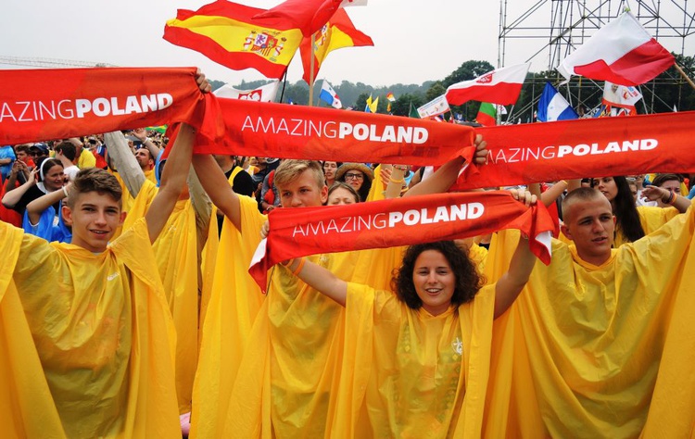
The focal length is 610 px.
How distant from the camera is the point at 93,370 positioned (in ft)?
9.25

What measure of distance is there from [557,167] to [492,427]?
140cm

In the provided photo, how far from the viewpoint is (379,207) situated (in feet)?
9.79

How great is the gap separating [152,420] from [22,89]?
5.55 ft

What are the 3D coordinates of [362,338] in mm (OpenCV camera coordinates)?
(75, 588, 3002)

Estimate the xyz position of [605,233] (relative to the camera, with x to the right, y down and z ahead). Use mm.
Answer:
(1324, 74, 3121)

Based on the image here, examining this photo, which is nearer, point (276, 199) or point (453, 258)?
point (453, 258)

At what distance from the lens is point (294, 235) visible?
297 centimetres

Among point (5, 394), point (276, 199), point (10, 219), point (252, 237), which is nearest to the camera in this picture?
point (5, 394)

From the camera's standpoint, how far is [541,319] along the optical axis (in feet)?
10.1

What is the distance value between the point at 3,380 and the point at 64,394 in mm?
262

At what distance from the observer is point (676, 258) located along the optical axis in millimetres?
3027

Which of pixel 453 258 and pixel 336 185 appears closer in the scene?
pixel 453 258

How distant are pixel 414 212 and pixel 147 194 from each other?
253 centimetres

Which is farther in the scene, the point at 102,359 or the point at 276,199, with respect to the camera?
the point at 276,199

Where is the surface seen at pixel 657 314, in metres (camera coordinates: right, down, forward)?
(1.55, 0.47, 3.04)

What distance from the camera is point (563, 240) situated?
4441mm

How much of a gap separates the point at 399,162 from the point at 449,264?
25.9 inches

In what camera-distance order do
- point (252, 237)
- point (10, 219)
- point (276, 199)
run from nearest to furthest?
point (252, 237)
point (10, 219)
point (276, 199)

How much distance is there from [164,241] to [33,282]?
2160 millimetres

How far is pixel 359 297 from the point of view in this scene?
9.97ft

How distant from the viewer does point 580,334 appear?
3.05 meters

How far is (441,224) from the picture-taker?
293cm
